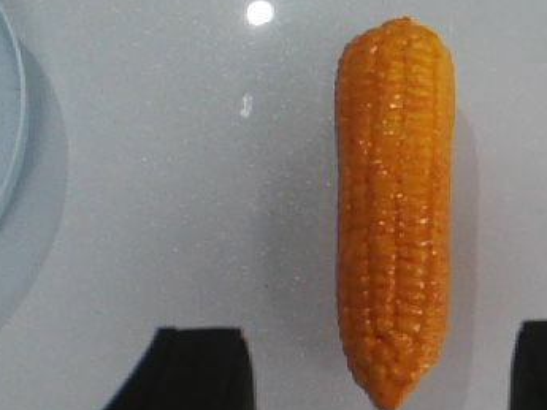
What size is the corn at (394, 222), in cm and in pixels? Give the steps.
Physical size ≈ 13.5 cm
Opposite edges: (394, 19), (394, 407)
Size in pixels = 407 − 19 = 388 px
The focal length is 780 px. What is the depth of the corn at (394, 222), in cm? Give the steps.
Distance = focal length × physical size ÷ size in pixels = 780 × 13.5 ÷ 388 = 27.1 cm
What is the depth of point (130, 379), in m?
0.098
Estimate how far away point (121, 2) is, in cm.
33.8
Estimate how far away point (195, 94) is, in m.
0.322
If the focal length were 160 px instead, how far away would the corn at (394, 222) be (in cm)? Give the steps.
Distance = focal length × physical size ÷ size in pixels = 160 × 13.5 ÷ 388 = 5.6 cm
